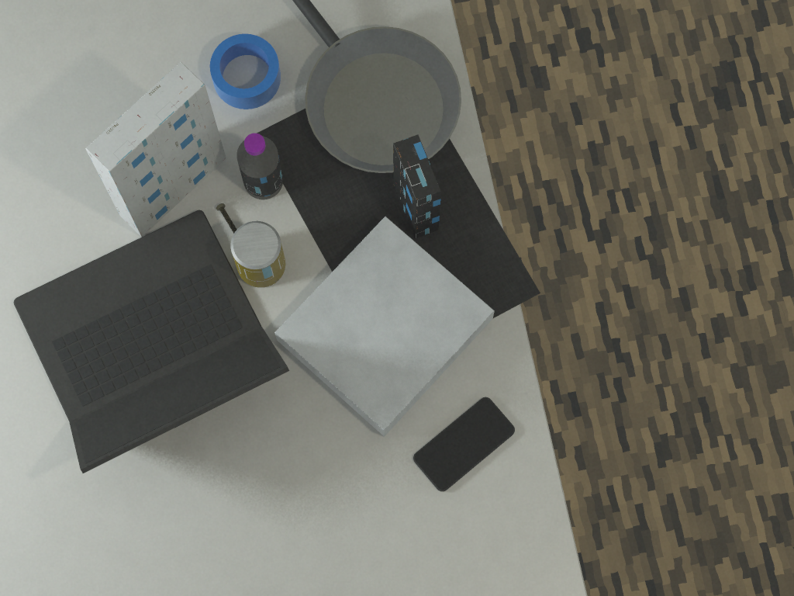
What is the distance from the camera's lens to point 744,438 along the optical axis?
11.205 feet

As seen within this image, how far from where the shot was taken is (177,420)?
2401 millimetres

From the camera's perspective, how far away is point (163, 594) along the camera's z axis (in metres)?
2.510

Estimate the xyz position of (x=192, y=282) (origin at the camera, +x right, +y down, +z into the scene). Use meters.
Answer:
(-0.309, -0.024, 2.619)

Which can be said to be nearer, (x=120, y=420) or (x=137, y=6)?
(x=120, y=420)

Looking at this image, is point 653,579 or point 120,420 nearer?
point 120,420

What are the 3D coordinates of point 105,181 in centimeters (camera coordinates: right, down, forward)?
(-41.7, -16.7, 247.2)

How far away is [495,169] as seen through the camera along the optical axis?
3.561 m

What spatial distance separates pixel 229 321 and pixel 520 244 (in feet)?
3.463

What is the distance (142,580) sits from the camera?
251.6 cm

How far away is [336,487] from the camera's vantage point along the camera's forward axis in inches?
100.39

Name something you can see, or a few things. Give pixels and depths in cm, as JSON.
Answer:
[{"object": "box", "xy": [384, 325], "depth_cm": 255.8}, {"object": "bottle", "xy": [260, 167], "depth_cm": 253.8}]

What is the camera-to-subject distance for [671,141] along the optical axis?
3.576m

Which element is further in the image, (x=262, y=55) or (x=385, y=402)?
(x=262, y=55)

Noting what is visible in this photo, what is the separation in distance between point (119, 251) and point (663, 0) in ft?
5.010

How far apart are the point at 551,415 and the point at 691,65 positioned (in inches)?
31.67

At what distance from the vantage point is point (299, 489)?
2.549 m

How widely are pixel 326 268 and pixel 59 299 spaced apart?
1.328 ft
